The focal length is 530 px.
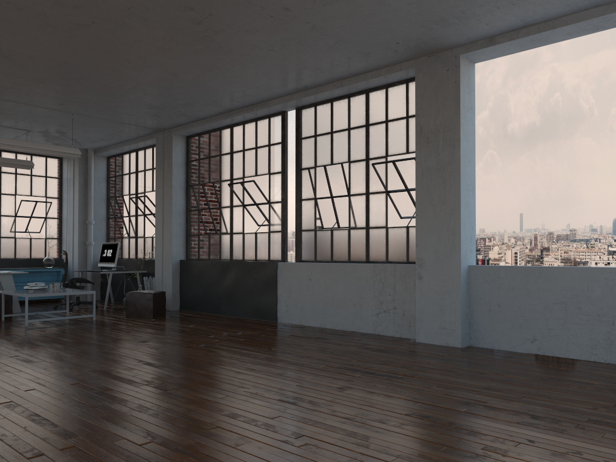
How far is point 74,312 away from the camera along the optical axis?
9.18 m

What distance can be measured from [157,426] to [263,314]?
16.3 feet

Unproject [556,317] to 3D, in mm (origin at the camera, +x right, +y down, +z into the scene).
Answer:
(2446, 703, 5243)

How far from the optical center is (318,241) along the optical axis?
299 inches

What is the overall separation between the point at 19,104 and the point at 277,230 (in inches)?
170

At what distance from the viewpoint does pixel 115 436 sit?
2948 mm

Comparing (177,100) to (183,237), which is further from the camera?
(183,237)

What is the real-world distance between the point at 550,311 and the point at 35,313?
7364 mm

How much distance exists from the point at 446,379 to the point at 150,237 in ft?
25.4

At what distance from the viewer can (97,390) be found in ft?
12.9

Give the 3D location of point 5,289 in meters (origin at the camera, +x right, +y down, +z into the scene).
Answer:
(-5.10, 0.74, 8.98)

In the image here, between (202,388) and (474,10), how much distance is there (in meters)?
4.11

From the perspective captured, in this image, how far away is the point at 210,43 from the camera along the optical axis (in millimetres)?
5710

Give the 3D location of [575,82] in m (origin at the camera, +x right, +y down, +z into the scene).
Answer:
(14.55, -8.88, 29.02)

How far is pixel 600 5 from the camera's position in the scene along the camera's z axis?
4823mm

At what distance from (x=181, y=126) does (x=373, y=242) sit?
4428mm

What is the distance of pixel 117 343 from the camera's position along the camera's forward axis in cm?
603

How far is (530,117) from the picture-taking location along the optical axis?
104 feet

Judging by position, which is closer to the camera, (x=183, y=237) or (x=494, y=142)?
(x=183, y=237)

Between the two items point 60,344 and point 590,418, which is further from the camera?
point 60,344

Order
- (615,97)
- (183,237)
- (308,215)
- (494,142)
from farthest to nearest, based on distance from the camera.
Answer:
(494,142)
(615,97)
(183,237)
(308,215)

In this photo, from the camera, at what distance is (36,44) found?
18.8ft

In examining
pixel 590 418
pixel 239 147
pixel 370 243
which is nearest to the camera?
pixel 590 418
